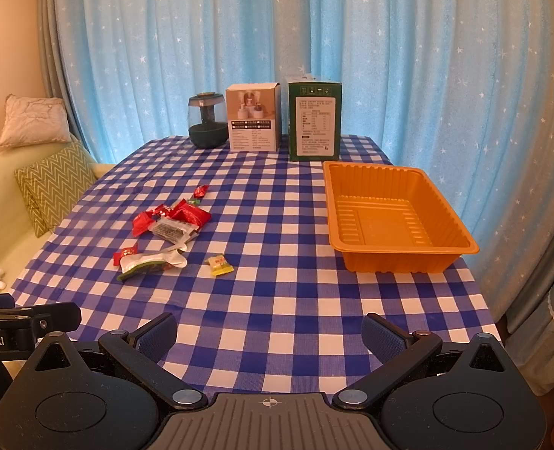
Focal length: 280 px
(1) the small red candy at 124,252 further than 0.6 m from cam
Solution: no
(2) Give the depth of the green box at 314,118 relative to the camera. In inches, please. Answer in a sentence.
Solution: Seen from the camera, the green box at 314,118 lies at a depth of 25.0 in.
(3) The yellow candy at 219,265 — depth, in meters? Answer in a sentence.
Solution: Seen from the camera, the yellow candy at 219,265 lies at a depth of 0.386 m.
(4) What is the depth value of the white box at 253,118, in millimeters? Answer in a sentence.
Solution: The white box at 253,118 is at a depth of 723 mm.
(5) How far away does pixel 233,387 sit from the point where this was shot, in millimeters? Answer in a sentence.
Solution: In camera coordinates, pixel 233,387 has a depth of 247 mm.
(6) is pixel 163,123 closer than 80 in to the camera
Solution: yes
